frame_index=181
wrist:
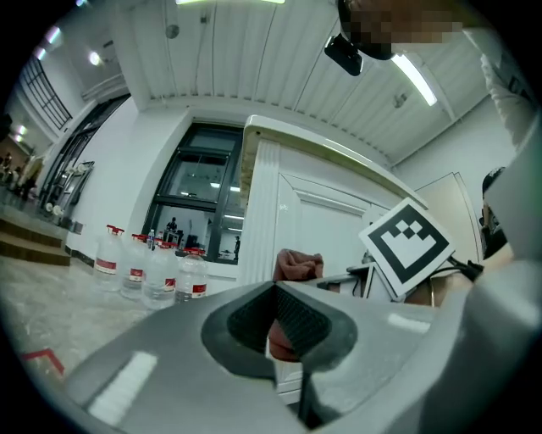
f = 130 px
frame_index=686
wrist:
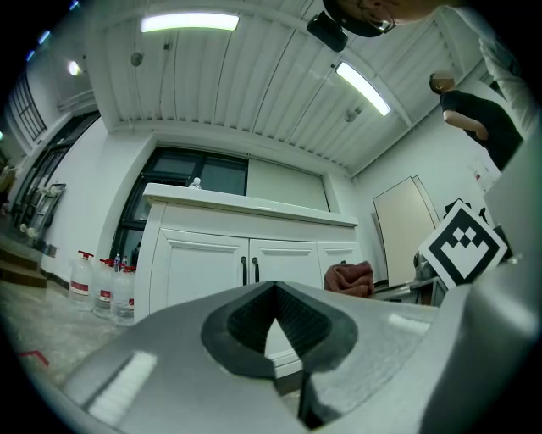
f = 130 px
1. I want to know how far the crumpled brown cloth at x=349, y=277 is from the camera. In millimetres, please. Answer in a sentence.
That's 137 mm.
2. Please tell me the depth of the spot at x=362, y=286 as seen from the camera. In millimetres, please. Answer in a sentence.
The camera is 117 mm from the spot at x=362, y=286.
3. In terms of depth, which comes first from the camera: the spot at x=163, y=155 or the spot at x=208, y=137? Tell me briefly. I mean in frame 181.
The spot at x=163, y=155, by the look of it.
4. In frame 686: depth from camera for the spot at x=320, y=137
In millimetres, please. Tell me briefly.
Roughly 2187 mm.
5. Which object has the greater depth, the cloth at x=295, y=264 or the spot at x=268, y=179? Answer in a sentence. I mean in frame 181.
The spot at x=268, y=179 is deeper.
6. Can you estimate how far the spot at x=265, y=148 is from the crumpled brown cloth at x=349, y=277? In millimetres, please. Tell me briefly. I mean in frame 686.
Around 2441 mm.
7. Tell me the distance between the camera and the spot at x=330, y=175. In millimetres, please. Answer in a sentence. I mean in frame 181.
I'd say 301 mm.
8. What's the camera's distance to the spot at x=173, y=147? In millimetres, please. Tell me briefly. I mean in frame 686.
Depth: 1811 mm.
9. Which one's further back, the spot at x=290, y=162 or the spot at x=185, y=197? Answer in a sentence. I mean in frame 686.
The spot at x=290, y=162 is the more distant one.
